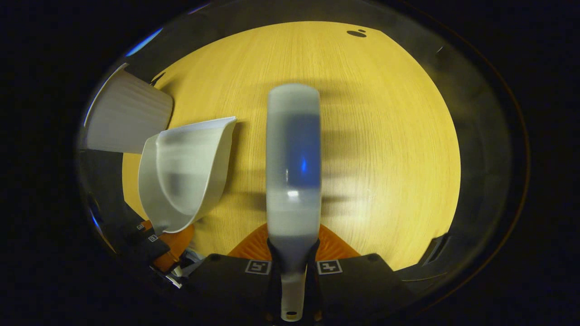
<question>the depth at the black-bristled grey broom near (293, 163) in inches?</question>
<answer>3.4</answer>
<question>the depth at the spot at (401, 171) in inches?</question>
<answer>6.3</answer>
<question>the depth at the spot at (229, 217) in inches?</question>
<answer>7.6</answer>
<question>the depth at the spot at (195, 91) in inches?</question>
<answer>8.6</answer>
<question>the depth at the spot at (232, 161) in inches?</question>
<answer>7.7</answer>
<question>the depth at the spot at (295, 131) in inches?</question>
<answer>3.3</answer>
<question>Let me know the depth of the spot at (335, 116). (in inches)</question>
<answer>7.0</answer>
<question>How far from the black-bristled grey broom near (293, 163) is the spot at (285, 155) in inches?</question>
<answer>0.3</answer>
